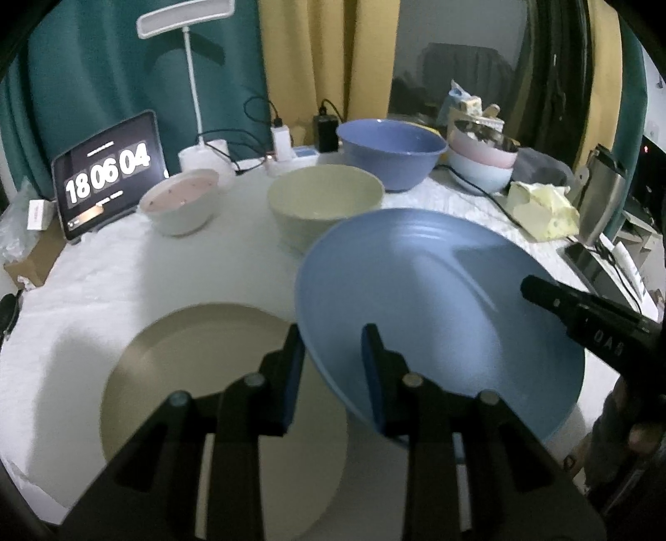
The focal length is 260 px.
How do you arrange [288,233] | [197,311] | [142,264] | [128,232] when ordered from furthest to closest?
[128,232] → [142,264] → [288,233] → [197,311]

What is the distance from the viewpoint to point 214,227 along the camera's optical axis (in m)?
0.32

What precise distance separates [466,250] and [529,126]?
3.586 feet

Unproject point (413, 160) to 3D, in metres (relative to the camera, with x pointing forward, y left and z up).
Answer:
(0.291, -0.104, 0.138)

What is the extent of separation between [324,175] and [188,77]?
32.1 cm

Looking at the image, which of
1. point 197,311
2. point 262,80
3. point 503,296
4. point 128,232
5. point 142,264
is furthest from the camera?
point 262,80

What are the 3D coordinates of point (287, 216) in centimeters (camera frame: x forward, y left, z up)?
(21.4, 3.8, 4.5)

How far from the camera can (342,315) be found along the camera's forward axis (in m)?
0.14

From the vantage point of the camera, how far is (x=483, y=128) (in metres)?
0.33

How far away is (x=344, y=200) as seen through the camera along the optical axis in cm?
30.1

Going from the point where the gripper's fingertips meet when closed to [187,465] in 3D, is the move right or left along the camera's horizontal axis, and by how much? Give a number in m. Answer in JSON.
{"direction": "left", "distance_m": 0.039}

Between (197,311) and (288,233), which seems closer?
(197,311)

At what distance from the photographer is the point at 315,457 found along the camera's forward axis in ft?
0.41

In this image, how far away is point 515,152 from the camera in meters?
0.29

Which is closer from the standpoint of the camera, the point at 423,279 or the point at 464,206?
the point at 423,279

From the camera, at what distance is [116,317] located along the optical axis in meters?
0.20

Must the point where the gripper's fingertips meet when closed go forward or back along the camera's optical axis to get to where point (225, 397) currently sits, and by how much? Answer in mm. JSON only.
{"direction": "back", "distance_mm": 64}

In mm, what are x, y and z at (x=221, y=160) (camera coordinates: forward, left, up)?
(388, 193, 190)

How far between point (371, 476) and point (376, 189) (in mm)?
255

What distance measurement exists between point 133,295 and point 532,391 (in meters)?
0.37

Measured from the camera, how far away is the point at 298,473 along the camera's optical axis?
12.0 cm

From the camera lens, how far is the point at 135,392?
0.14 m

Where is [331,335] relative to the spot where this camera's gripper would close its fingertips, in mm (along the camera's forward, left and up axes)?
(0, 0, 0)

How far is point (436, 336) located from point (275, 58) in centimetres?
47.7

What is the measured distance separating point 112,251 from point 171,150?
22.5 cm

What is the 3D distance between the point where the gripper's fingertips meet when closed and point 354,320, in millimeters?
21
